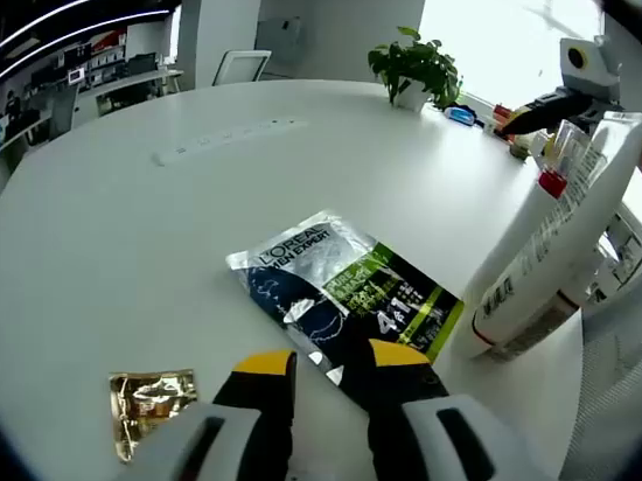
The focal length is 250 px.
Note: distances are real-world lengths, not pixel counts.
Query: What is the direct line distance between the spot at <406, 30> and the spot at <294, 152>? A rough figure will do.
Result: ~33 inches
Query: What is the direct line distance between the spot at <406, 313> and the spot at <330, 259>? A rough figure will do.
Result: ~3 inches
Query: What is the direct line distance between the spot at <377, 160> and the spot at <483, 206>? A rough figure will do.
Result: ~7 inches
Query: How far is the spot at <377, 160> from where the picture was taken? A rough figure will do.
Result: ~14 inches
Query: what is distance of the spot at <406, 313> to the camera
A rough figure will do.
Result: ~7 inches
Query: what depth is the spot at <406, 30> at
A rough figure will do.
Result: ~26 inches
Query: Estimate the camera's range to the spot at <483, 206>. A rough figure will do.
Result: ~13 inches
